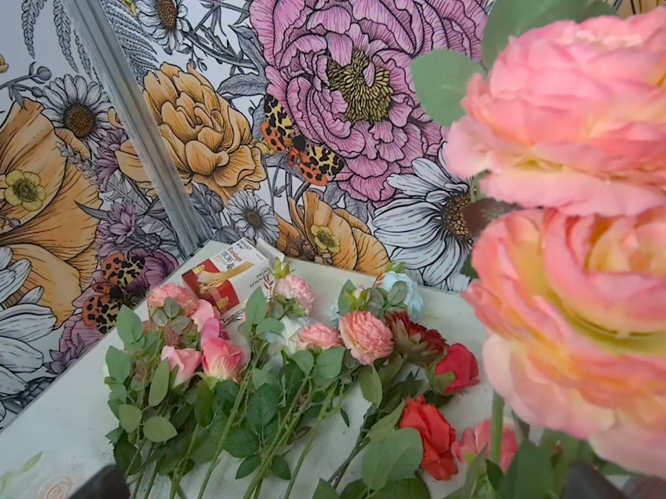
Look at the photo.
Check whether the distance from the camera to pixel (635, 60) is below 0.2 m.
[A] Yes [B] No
[A]
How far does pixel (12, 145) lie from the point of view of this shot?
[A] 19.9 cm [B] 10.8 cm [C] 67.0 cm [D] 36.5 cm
[C]
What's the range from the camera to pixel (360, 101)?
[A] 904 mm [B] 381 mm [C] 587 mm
[C]
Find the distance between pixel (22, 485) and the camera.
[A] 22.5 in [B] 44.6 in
[A]
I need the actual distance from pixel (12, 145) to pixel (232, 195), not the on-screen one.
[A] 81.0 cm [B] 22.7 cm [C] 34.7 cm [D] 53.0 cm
[C]
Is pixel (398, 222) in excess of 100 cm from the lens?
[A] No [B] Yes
[A]
